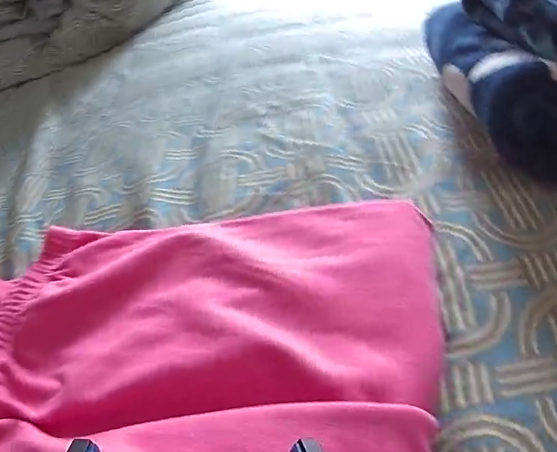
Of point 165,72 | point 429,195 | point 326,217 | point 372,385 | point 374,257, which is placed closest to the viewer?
point 372,385

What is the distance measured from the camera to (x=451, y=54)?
30.4 centimetres

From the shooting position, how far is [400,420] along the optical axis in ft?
0.431

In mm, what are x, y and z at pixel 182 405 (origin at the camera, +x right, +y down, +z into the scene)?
(-34, 65, 155)

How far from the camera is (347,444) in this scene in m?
0.127

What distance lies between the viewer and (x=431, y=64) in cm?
41.6

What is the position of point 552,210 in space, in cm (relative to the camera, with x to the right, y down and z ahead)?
(16.8, -1.9, 24.8)

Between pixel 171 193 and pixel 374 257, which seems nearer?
pixel 374 257

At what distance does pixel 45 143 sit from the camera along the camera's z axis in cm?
47.0

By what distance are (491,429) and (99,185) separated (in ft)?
1.108

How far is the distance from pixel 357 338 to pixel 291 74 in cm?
34.7

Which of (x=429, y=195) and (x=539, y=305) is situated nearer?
(x=539, y=305)

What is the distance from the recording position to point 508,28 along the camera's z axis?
0.256 meters

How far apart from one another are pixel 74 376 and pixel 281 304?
97 mm

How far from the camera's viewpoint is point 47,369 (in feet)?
0.630

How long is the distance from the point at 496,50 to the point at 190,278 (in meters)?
0.249

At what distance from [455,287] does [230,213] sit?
0.485 feet

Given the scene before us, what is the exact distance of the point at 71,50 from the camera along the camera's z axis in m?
0.679

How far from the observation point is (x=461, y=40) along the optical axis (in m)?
0.307

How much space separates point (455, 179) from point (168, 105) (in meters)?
0.298

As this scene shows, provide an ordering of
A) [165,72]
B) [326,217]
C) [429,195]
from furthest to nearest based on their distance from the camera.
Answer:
[165,72], [429,195], [326,217]

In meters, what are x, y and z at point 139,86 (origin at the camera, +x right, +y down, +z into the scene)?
(-0.161, -0.178, 0.530)

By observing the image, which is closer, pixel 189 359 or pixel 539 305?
pixel 189 359
